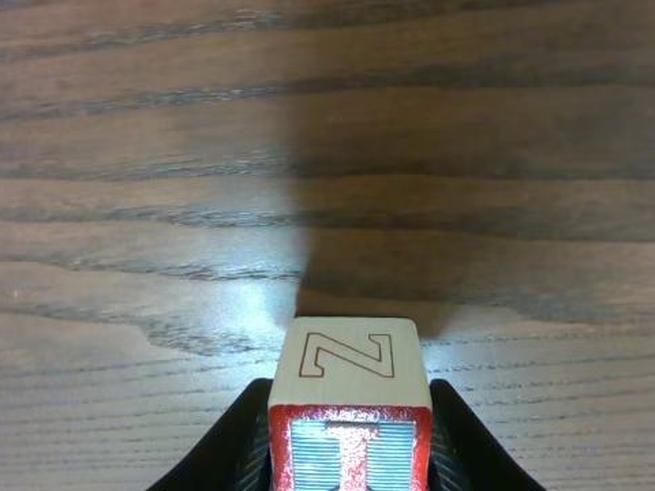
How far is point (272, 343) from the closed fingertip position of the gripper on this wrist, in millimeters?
26

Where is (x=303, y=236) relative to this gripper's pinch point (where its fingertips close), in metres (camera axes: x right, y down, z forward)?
(-0.008, -0.036, 0.006)

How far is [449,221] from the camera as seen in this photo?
0.096m

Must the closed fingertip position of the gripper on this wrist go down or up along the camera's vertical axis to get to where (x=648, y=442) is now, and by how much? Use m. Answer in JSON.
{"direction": "down", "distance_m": 0.018}

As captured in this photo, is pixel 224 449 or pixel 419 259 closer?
pixel 224 449

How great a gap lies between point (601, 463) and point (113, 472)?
0.141 meters

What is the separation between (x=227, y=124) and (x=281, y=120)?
0.47 inches

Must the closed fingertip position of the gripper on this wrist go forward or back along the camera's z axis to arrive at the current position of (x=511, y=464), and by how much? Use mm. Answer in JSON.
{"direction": "back", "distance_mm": 36}

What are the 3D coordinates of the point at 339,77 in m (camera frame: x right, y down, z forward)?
(0.002, -0.034, 0.088)

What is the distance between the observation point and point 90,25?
3.59 inches

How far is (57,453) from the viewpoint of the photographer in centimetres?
13.6

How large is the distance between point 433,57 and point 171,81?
0.054 m

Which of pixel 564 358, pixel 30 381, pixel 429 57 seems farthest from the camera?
pixel 30 381

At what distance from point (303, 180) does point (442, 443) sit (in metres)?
0.058

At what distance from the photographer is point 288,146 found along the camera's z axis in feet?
0.310

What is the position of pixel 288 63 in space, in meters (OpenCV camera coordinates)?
(-0.008, -0.036, 0.089)

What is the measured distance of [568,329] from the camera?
102 mm

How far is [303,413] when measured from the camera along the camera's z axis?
0.262 feet

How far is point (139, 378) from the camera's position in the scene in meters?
0.122

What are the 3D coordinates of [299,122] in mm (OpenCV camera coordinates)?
(-6, -26, 92)

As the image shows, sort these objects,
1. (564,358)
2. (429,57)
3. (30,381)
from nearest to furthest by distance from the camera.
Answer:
(429,57)
(564,358)
(30,381)

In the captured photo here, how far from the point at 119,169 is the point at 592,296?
0.112 metres

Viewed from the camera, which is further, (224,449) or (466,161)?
(466,161)

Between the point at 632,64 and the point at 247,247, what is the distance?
8.7cm

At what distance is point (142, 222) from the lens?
105 mm

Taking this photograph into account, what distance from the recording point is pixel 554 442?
0.376 feet

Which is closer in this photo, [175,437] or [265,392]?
[265,392]
